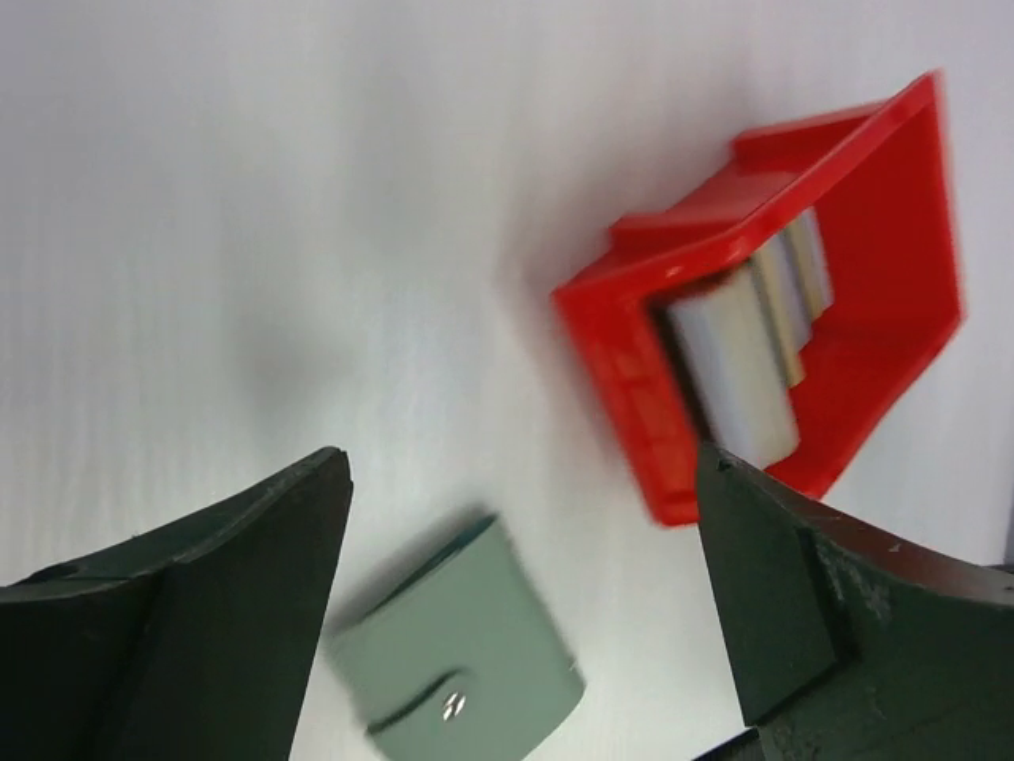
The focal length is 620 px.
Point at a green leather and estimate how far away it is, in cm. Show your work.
Position in the image: (466, 627)
Edge pixels: (360, 714), (547, 614)
Size in pixels = sqrt((547 - 360)^2 + (714 - 614)^2) = 212 px
Actual size ≈ 8.4 cm
Depth = focal length * actual size / size in pixels = 620 * 8.4 / 212 = 24.6 cm
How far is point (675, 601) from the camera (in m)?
0.33
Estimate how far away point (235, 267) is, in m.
0.19
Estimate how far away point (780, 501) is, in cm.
10.4
